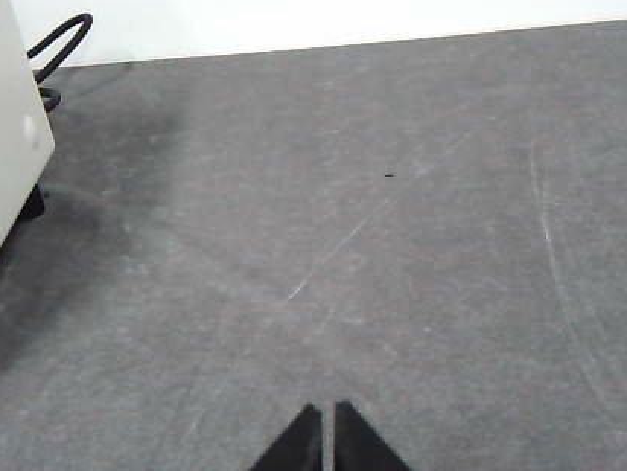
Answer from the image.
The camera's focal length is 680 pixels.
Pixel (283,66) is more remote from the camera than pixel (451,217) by 251 mm.
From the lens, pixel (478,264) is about 361 mm away.
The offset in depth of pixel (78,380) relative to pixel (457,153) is -168 mm.
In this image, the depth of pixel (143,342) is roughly 326 mm.
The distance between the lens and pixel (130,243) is 403 mm.
